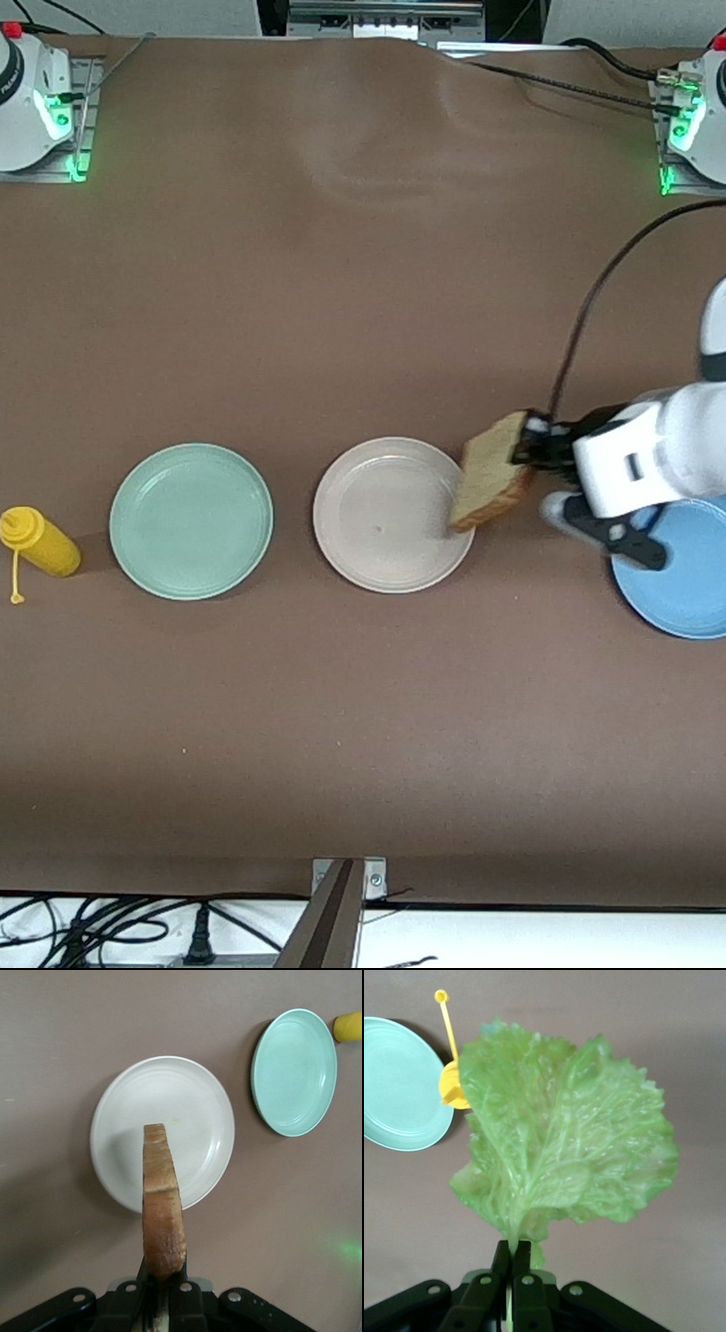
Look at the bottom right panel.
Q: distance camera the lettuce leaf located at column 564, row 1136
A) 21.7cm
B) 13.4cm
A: B
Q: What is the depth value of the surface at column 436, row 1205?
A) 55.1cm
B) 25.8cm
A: A
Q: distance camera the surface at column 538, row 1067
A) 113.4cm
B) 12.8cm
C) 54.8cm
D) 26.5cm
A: B
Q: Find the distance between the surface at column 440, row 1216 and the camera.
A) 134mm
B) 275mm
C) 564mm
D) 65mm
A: C
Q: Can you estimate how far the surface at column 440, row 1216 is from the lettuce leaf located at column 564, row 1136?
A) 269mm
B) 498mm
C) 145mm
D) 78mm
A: B
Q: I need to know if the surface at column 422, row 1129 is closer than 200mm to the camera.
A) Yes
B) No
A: B
